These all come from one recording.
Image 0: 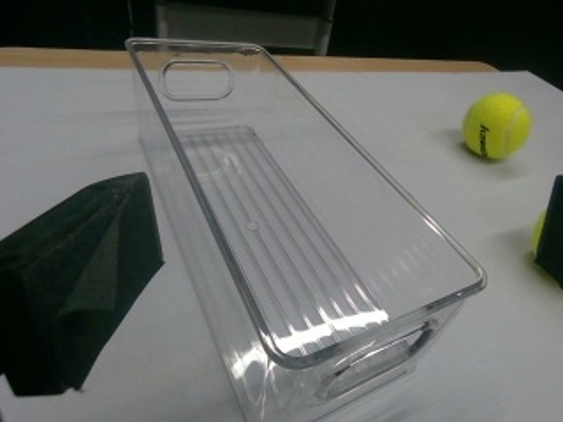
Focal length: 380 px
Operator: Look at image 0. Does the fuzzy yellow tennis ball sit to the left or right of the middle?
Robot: right
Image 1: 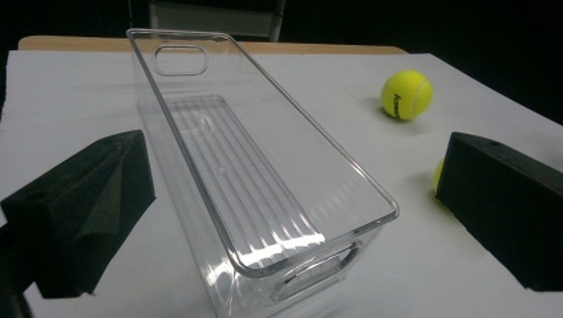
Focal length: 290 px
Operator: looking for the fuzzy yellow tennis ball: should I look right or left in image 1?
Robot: right
